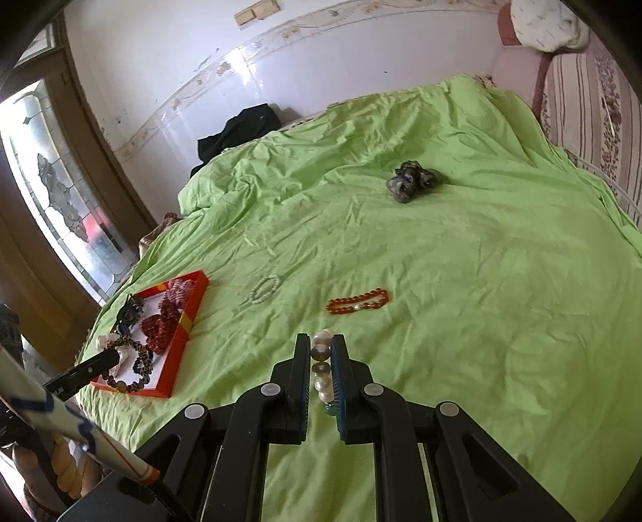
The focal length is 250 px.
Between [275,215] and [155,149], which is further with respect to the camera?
[155,149]

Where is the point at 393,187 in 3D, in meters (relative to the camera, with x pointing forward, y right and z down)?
(0.436, 0.147, -0.172)

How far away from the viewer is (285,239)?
47.6 centimetres

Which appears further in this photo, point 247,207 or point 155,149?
point 155,149

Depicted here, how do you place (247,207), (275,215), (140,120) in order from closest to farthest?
(275,215) < (247,207) < (140,120)

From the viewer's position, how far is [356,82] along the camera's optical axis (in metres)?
0.634

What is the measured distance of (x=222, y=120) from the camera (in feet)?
2.656

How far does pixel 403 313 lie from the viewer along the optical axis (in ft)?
0.850

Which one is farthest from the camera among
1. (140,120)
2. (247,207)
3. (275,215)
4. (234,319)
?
(140,120)

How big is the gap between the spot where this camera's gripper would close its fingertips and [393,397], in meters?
0.065

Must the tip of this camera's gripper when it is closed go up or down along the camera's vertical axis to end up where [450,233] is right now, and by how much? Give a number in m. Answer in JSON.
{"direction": "up", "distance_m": 0.099}

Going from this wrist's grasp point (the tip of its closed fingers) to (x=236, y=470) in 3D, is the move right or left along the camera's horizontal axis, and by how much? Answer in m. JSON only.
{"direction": "left", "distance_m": 0.019}

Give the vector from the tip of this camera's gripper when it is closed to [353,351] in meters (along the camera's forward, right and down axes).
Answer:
(0.118, 0.036, 0.041)

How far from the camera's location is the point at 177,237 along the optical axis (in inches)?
27.01

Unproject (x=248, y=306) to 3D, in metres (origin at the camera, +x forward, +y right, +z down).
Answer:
(0.363, -0.105, 0.045)

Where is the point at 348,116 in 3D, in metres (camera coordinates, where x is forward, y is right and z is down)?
(0.510, 0.077, -0.395)

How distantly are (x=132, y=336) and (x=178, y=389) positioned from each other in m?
0.241

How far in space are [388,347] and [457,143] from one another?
427mm

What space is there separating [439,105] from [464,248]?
387 mm

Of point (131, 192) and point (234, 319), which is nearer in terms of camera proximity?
point (234, 319)

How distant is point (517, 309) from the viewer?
193mm

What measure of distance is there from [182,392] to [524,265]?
0.473m

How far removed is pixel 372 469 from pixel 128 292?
0.741 m

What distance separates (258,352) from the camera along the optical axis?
288 millimetres

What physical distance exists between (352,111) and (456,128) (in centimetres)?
25.7

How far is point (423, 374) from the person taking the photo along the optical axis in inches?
7.82

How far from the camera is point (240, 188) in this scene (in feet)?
2.169
